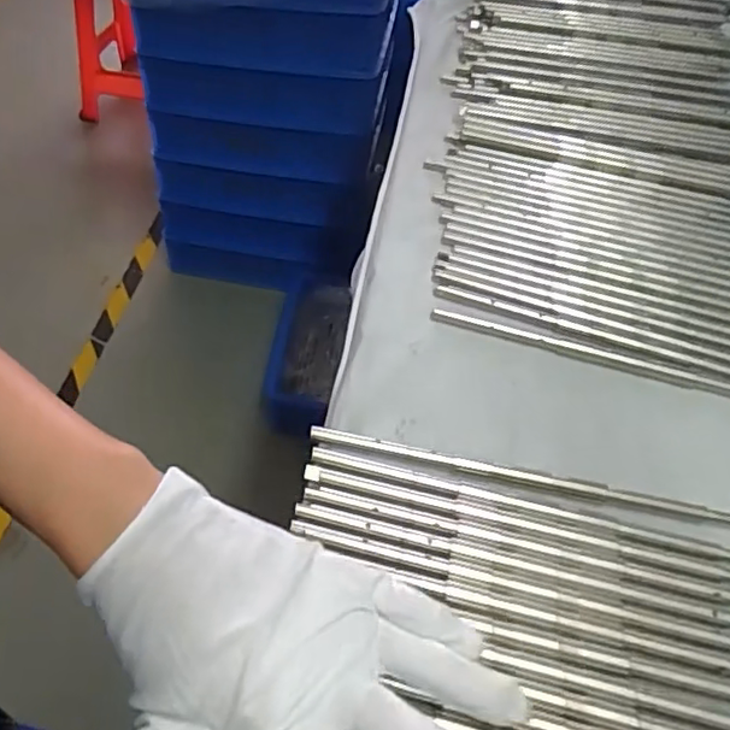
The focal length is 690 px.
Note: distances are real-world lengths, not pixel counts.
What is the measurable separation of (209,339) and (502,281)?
1113 millimetres

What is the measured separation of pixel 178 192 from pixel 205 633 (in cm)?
112.2

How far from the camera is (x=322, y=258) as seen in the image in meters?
1.341

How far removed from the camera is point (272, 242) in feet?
4.358

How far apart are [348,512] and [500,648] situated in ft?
0.269

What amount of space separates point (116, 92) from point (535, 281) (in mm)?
1579

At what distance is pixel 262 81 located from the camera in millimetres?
1044

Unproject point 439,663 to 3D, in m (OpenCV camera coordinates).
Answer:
(0.026, 0.114, 0.297)

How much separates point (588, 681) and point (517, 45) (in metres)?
0.508

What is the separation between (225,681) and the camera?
26.6 centimetres

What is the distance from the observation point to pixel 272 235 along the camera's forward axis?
1.315m

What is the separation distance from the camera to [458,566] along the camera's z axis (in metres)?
0.336

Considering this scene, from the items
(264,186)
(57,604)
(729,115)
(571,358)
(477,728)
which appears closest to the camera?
(477,728)

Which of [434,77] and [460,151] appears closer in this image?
[460,151]

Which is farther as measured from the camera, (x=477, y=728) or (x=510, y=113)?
(x=510, y=113)

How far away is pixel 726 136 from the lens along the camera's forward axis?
0.558m

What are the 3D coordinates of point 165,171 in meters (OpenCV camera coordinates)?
(-0.376, -0.364, 1.222)

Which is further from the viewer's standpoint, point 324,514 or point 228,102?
point 228,102

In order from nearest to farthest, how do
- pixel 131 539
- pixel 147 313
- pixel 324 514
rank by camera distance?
1. pixel 131 539
2. pixel 324 514
3. pixel 147 313

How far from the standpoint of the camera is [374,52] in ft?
3.273

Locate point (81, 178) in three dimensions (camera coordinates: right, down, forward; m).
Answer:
(-0.712, -0.465, 1.600)

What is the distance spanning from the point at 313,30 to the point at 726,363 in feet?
2.561

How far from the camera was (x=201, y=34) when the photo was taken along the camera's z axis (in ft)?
3.250
